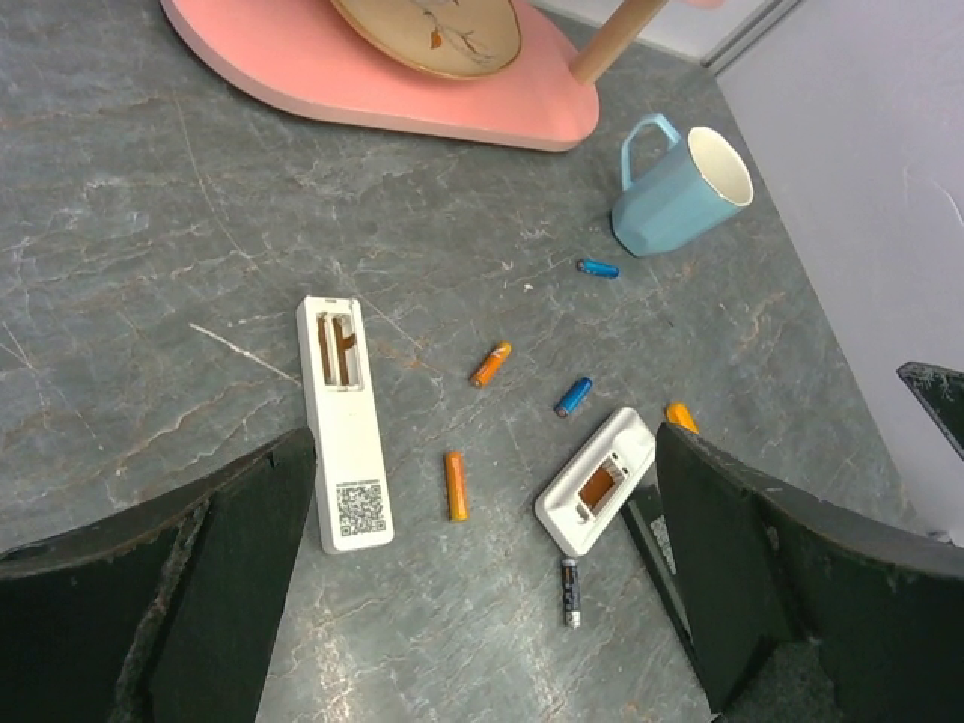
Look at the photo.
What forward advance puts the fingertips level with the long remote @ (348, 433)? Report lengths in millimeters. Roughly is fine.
About 103 millimeters along the axis.

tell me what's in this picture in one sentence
a gripper hangs over a grey marbled surface with remotes and loose batteries scattered on it, plus a light blue mug and a pink stand holding a plate.

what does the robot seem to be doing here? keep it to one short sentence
it looks like it's putting batteries into remotes.

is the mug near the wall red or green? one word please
blue

